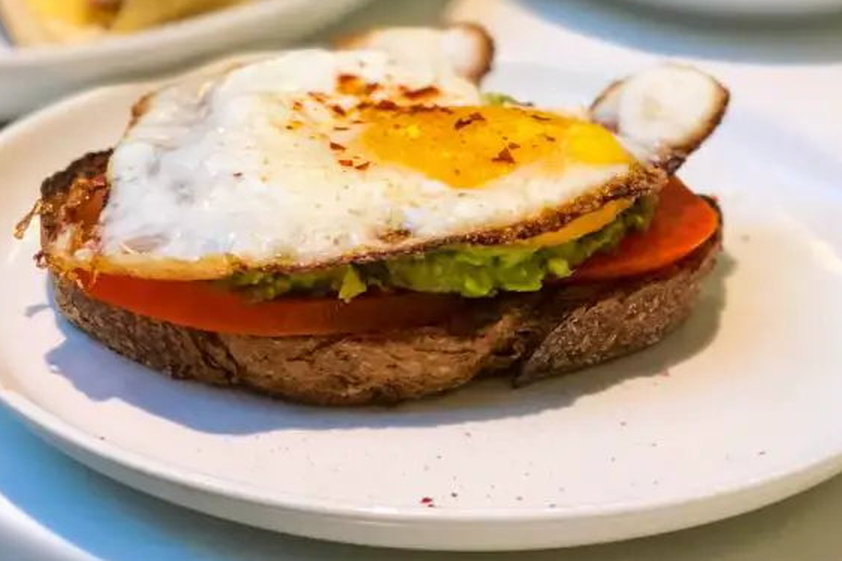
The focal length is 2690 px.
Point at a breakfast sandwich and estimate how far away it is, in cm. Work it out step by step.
Location: (383, 220)
Edges: (23, 226), (714, 208)
Apparent size = sqrt((714 - 23)**2 + (226 - 208)**2) = 691 px
Real size ~ 13.5 cm
Depth = focal length * real size / apparent size = 2690 * 13.5 / 691 = 52.6 cm
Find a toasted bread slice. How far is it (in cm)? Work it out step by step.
Location: (388, 353)
Edges: (62, 313), (687, 317)
Apparent size = sqrt((687 - 62)**2 + (317 - 313)**2) = 625 px
Real size ~ 12.2 cm
Depth = focal length * real size / apparent size = 2690 * 12.2 / 625 = 52.5 cm
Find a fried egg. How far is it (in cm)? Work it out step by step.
Location: (373, 159)
Edges: (111, 187), (721, 109)
Apparent size = sqrt((721 - 111)**2 + (187 - 109)**2) = 615 px
Real size ~ 12.1 cm
Depth = focal length * real size / apparent size = 2690 * 12.1 / 615 = 52.9 cm
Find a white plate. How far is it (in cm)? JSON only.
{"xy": [492, 451], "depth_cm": 51.3}
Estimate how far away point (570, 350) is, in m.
0.532
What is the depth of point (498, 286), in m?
0.523
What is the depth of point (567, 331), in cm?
52.8
